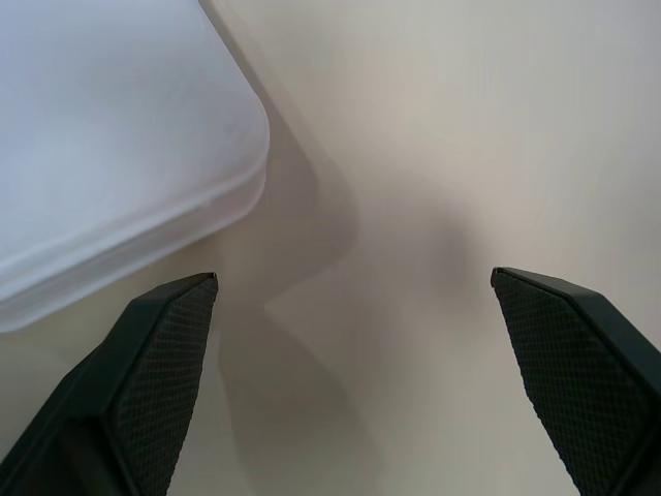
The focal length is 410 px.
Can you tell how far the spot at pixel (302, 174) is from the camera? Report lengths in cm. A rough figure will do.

12

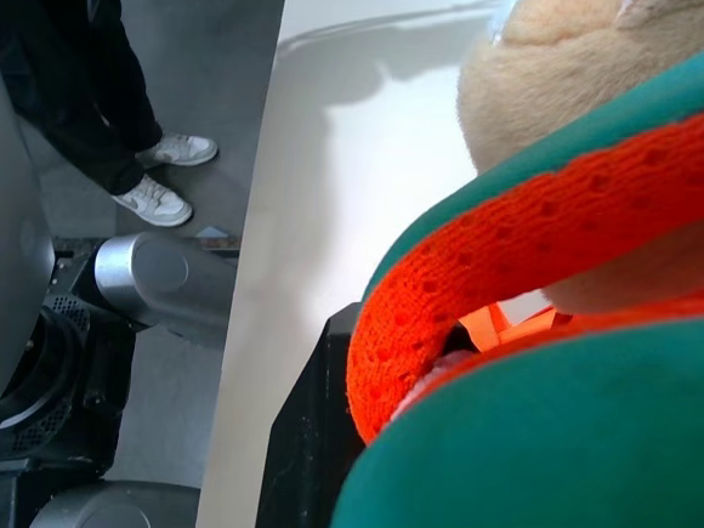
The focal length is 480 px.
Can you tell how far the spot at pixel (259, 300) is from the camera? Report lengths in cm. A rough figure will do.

29

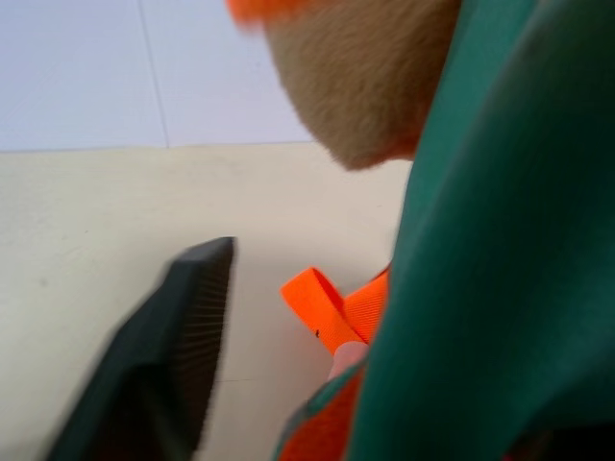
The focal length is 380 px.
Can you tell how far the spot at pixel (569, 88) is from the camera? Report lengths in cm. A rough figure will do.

4

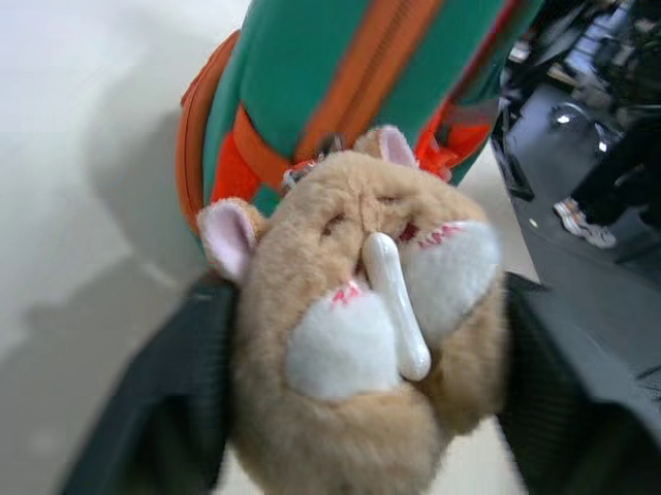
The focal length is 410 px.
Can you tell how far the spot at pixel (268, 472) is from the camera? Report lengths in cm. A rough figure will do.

7

